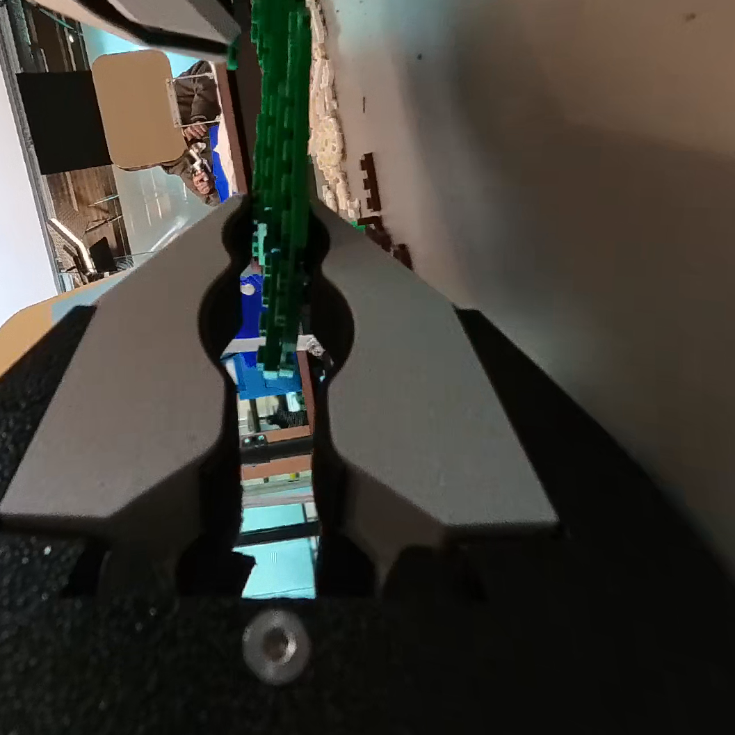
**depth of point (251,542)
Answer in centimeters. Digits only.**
211.3

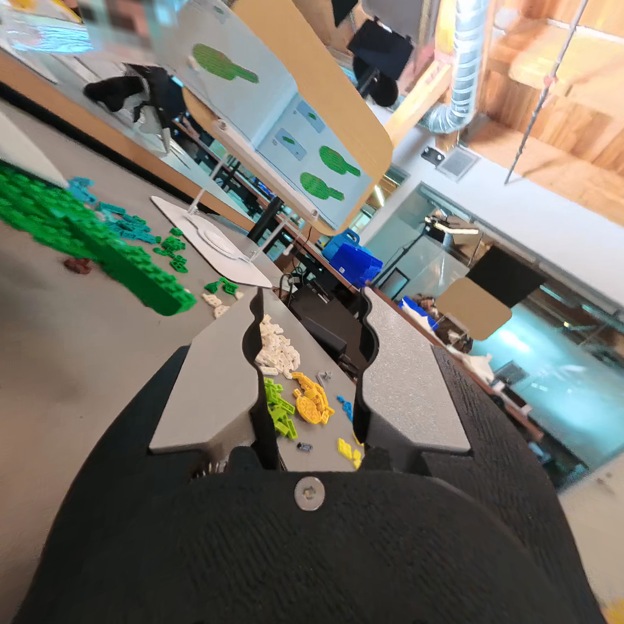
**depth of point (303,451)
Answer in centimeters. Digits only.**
22.3

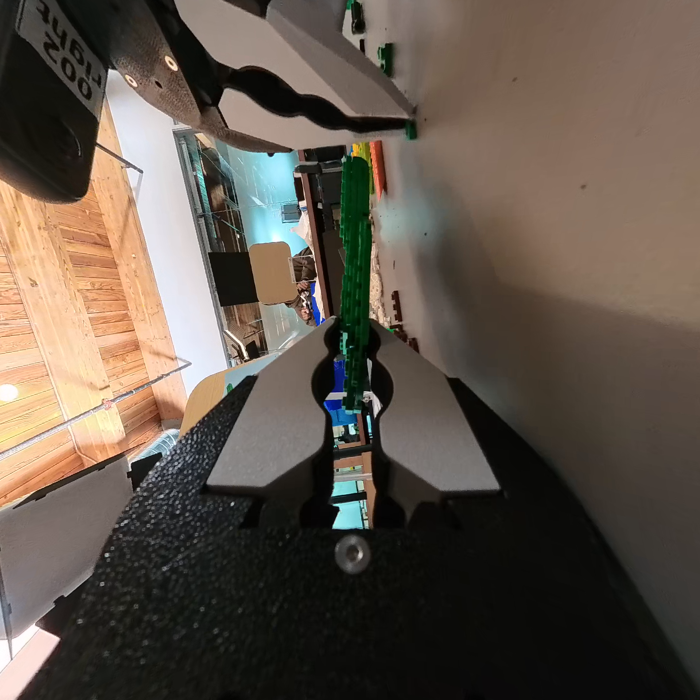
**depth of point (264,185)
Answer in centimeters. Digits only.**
377.9

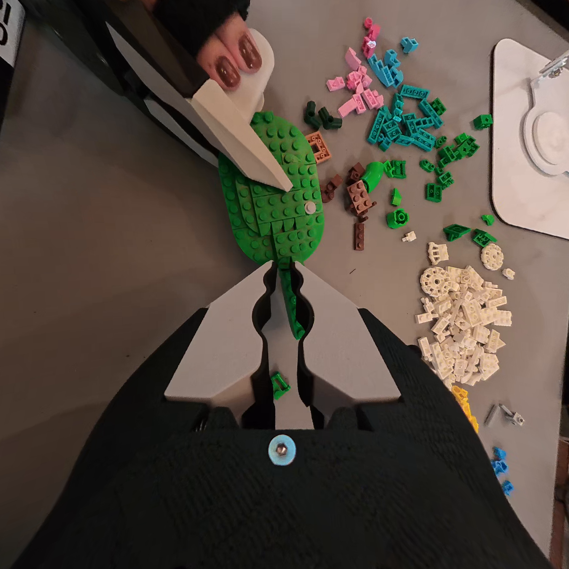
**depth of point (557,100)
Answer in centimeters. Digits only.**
29.4

